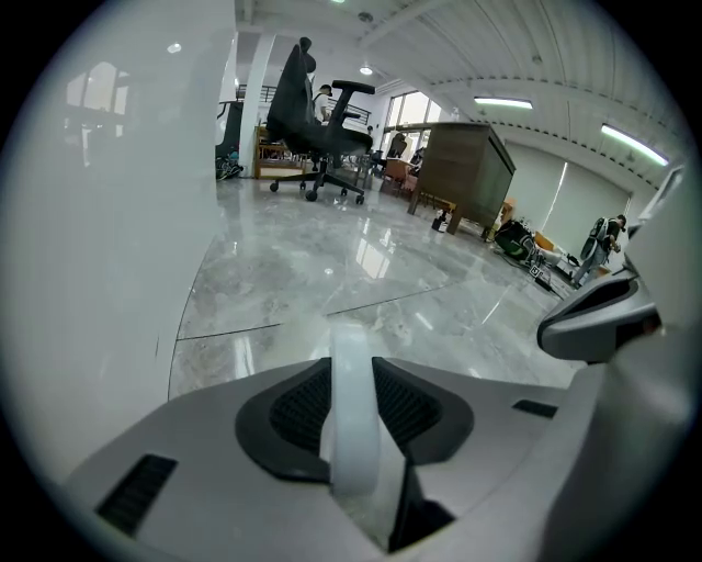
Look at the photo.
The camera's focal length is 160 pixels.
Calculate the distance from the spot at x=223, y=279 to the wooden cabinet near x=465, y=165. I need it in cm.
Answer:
Roughly 129.5 centimetres in a straight line.
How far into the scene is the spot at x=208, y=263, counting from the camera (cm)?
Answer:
Around 26.4 centimetres.
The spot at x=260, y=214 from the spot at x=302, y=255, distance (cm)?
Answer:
About 36.1 centimetres, straight-line.
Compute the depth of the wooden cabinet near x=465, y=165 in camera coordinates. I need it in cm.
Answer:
Looks like 79.0 centimetres.
